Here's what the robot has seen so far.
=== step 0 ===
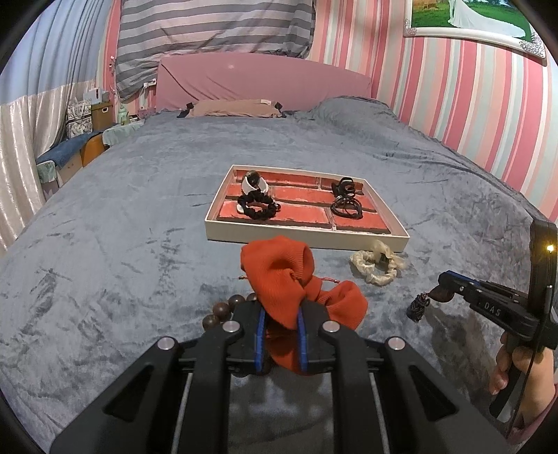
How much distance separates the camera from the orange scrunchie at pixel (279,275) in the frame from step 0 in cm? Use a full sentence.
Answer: The orange scrunchie at pixel (279,275) in the frame from step 0 lies at roughly 9.6 centimeters from the camera.
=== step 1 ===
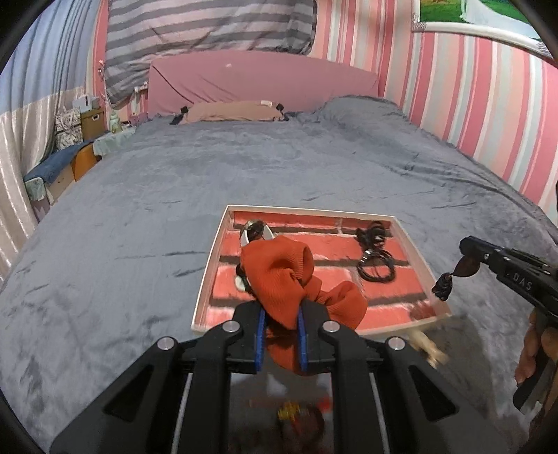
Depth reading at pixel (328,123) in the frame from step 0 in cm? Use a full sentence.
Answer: The z-distance from the camera to pixel (328,123) in the frame from step 0 is 135.5 centimeters.
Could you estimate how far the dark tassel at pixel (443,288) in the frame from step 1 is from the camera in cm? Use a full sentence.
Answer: The dark tassel at pixel (443,288) in the frame from step 1 appears at a camera distance of 20.3 centimeters.
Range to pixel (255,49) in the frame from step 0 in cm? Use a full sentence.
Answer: Along the camera's viewing axis, pixel (255,49) in the frame from step 0 is 138.6 centimeters out.
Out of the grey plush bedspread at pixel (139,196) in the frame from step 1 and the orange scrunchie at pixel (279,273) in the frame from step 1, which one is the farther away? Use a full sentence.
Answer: Between the grey plush bedspread at pixel (139,196) in the frame from step 1 and the orange scrunchie at pixel (279,273) in the frame from step 1, the one lying at greater depth is the grey plush bedspread.
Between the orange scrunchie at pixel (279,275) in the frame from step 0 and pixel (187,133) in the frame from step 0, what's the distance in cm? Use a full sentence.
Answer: The real-world distance between the orange scrunchie at pixel (279,275) in the frame from step 0 and pixel (187,133) in the frame from step 0 is approximately 95.6 centimeters.
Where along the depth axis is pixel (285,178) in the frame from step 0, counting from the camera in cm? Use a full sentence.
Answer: The distance between the lens and pixel (285,178) in the frame from step 0 is 50.5 centimeters.
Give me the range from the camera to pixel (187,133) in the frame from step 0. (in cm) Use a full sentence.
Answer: The camera is separated from pixel (187,133) in the frame from step 0 by 83.0 centimeters.
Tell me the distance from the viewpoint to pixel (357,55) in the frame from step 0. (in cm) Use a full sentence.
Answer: From where the picture was taken, pixel (357,55) in the frame from step 0 is about 154.2 centimeters away.
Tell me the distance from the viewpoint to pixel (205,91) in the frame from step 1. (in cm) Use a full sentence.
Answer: Relative to the camera, pixel (205,91) in the frame from step 1 sits at a depth of 133.8 centimeters.
